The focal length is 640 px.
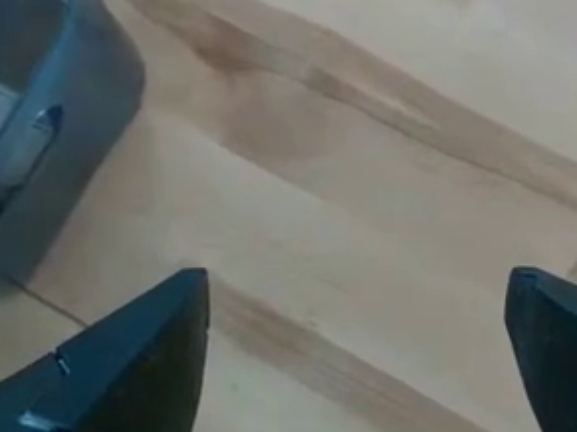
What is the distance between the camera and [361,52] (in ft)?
0.805

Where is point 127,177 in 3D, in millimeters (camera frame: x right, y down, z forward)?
(-63, -15, 256)

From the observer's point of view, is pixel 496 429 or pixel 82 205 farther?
pixel 82 205

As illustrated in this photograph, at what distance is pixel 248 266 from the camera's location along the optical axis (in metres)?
0.247

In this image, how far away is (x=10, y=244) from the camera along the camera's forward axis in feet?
0.817

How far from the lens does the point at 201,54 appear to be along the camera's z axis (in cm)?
25.4

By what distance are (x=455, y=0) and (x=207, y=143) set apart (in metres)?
0.110

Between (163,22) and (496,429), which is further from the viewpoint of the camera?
(163,22)

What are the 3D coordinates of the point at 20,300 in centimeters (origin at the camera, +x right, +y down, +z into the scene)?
(-10.5, 3.3, 25.9)

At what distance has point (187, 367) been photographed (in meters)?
0.092

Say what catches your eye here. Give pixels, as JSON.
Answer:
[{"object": "grey tray", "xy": [88, 60]}]

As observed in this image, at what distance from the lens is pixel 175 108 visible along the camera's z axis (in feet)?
0.835

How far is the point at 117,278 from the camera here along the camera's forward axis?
25.4 cm

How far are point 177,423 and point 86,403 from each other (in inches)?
1.10

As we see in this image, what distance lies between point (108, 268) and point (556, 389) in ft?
0.646

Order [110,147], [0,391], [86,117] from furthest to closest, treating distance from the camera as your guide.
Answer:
[110,147] > [86,117] > [0,391]

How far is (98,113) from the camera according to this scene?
9.26 inches
